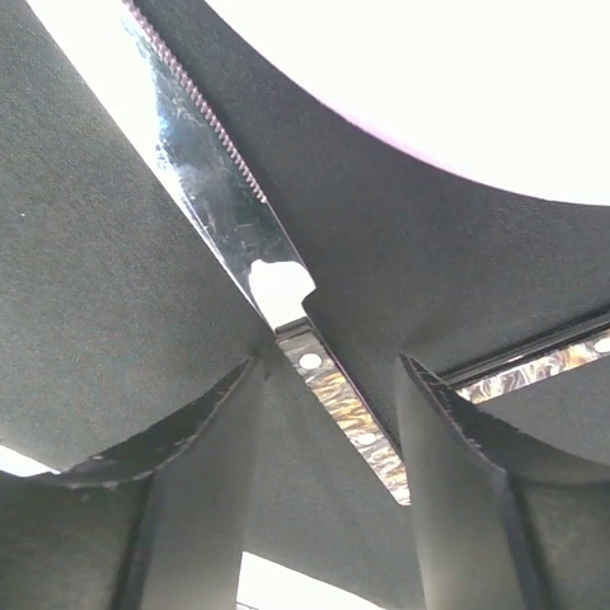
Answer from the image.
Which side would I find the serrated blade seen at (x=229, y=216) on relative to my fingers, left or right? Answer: left
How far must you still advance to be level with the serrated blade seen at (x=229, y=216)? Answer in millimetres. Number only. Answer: 6
